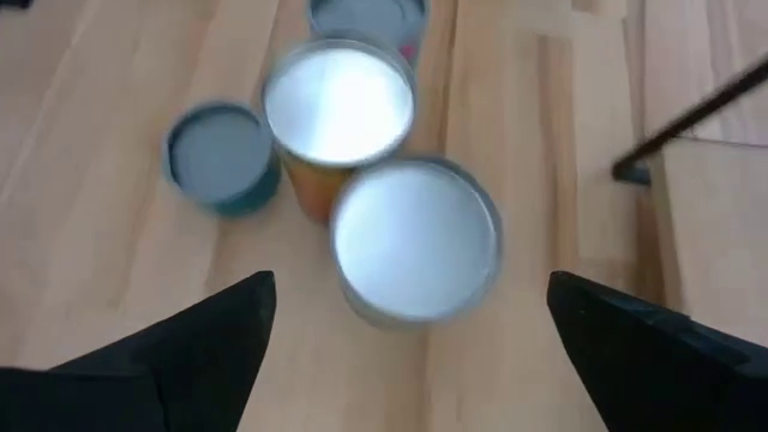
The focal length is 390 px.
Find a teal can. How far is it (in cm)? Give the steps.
Pixel: (220, 157)
Endpoints: (181, 116), (267, 202)
Size in pixels = sqrt((267 - 181)^2 + (202 - 116)^2) = 122 px
True size ≈ 7.1 cm
Depth = focal length * true size / size in pixels = 390 * 7.1 / 122 = 22.7 cm
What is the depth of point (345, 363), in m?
0.225
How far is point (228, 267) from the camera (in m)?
0.238
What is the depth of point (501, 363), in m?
0.230
